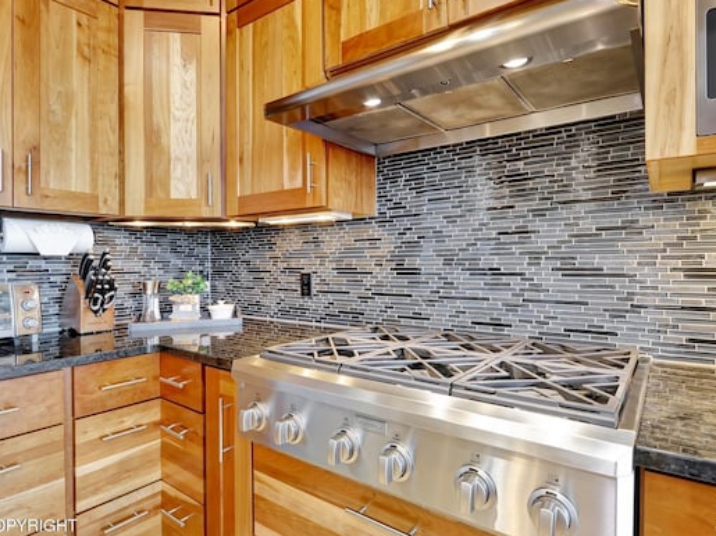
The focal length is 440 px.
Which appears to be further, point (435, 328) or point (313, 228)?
point (313, 228)

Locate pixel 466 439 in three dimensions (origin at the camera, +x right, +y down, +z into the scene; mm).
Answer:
(204, 321, 829)

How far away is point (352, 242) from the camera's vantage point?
1814 millimetres

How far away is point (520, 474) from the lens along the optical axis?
0.78m

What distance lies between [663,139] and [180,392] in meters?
1.55

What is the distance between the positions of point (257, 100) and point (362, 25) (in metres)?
0.55

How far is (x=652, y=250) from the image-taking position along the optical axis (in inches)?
46.2

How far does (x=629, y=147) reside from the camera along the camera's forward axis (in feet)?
3.95

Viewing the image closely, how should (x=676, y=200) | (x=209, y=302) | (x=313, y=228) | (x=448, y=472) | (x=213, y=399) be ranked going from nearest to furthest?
1. (x=448, y=472)
2. (x=676, y=200)
3. (x=213, y=399)
4. (x=313, y=228)
5. (x=209, y=302)

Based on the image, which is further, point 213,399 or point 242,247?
point 242,247

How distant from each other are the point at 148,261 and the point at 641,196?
81.6 inches

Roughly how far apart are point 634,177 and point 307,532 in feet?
4.25

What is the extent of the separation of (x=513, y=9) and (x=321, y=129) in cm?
67

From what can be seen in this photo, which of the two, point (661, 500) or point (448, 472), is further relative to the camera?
point (448, 472)

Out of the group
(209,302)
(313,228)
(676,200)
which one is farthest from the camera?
(209,302)

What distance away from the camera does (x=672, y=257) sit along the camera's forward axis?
115 cm

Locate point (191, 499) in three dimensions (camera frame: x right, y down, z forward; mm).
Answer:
(-557, 774, 1514)

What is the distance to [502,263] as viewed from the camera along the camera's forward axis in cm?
143

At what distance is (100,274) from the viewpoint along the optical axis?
5.97ft

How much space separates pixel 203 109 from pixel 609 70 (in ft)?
4.78

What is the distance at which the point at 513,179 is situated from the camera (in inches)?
55.3

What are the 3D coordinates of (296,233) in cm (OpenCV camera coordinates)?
(-27, -16, 200)

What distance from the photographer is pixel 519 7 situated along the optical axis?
1.02m
